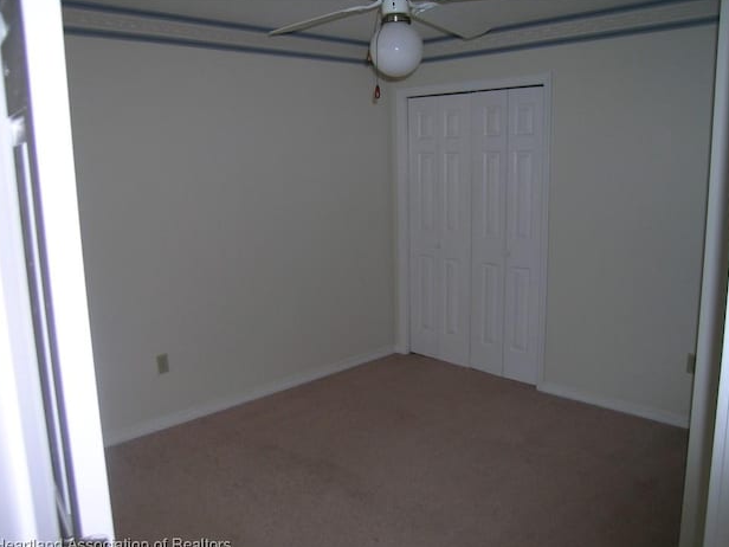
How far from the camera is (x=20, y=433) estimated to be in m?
0.73

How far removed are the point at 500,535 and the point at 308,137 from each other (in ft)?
9.33

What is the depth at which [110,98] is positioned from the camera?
3295 millimetres

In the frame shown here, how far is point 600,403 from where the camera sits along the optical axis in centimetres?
391

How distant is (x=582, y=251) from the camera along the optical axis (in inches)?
152

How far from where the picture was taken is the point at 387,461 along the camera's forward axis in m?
3.28

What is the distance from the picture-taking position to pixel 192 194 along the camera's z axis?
3.70 metres

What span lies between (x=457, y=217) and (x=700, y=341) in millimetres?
3220

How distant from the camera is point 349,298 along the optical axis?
4.68 m

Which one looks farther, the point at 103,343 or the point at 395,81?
the point at 395,81

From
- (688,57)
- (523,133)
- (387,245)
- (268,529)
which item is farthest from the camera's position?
(387,245)

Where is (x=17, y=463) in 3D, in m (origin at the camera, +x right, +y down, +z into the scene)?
(-0.42, 0.23, 0.73)

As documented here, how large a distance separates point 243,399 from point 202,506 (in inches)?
48.1

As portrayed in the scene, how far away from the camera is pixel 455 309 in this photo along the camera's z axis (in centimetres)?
470

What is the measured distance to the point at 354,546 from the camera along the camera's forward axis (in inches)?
101

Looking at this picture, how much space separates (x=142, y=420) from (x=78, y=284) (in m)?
3.27

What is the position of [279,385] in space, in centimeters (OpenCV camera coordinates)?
(-60, 80, 428)

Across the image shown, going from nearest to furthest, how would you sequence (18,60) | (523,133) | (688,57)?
(18,60)
(688,57)
(523,133)

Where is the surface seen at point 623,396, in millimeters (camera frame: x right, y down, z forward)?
(1648, 781, 3814)

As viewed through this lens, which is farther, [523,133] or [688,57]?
[523,133]

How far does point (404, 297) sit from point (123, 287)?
2.29m

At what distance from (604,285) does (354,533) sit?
2.21 m
